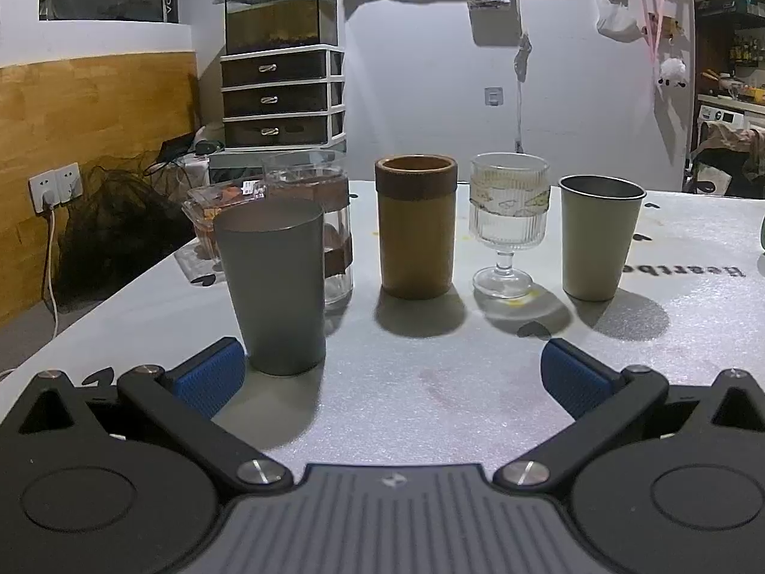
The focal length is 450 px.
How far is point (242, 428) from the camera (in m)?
0.251
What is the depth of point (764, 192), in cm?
112.0
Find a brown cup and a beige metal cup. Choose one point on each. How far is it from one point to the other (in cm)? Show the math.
Brown cup: pixel (416, 227), depth ≈ 38.0 cm
Beige metal cup: pixel (599, 235), depth ≈ 35.5 cm
Gap in the image plane ≈ 15.6 cm
Depth gap = 38.0 − 35.5 = 2.5 cm
Total distance = √(gap in the image plane² + depth gap²) = √(15.6² + 2.5²) = 15.8 cm
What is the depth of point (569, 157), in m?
1.301
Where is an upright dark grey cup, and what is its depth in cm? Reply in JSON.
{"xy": [276, 289], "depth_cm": 27.6}
